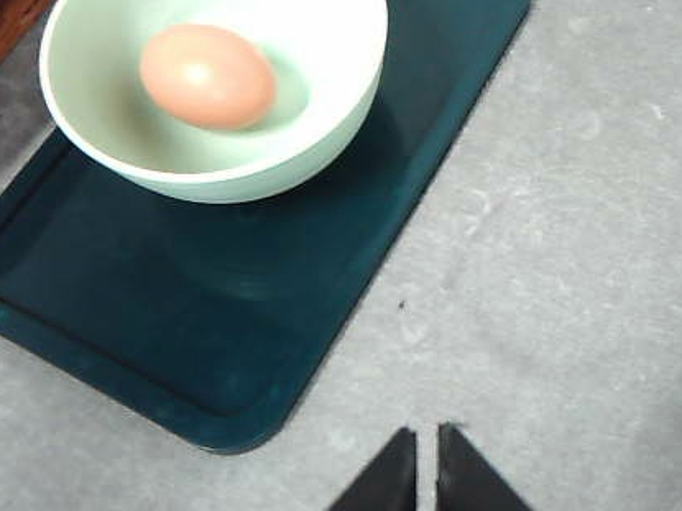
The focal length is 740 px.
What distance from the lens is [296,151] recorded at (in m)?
0.27

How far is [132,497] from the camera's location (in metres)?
0.29

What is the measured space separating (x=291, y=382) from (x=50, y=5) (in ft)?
0.79

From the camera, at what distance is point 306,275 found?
0.31m

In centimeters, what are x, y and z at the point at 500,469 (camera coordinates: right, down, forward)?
(6.0, 8.0, 27.3)

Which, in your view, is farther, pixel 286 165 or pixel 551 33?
pixel 551 33

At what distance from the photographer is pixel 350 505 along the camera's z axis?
0.10 m

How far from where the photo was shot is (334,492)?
0.915ft

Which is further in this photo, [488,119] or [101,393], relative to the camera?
[488,119]

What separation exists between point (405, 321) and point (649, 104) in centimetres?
15.0

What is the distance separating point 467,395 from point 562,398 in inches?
1.45

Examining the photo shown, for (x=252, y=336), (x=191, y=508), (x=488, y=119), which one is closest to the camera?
(x=191, y=508)

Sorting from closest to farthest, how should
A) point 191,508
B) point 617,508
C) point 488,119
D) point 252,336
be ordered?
point 617,508
point 191,508
point 252,336
point 488,119

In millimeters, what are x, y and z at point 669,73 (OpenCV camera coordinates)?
(150, -84, 330)

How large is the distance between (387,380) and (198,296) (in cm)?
8.7

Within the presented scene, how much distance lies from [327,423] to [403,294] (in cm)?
6.0

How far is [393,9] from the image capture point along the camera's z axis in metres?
0.36

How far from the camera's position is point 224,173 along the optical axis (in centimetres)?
27.1

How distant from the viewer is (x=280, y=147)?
33.7cm

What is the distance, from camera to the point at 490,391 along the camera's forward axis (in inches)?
11.21

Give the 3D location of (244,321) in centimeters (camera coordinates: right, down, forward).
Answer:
(-3.9, 2.7, 30.9)

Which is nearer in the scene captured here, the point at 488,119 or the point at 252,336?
the point at 252,336

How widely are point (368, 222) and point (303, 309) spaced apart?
0.154 feet
